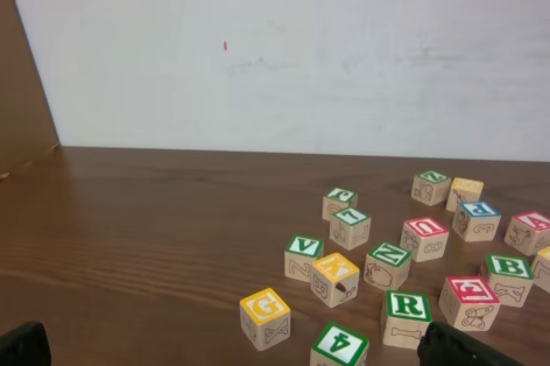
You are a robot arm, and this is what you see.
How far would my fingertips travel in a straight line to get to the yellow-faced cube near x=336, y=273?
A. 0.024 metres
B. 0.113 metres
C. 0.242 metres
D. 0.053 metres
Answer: C.
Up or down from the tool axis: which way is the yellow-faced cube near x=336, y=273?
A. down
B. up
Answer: A.
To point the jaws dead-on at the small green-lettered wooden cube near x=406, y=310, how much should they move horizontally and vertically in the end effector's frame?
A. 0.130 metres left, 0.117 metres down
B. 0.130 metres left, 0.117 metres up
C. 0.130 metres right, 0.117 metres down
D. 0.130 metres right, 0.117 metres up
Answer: C.
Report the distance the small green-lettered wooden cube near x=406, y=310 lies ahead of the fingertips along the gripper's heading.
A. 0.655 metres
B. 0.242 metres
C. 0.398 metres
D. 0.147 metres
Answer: D.
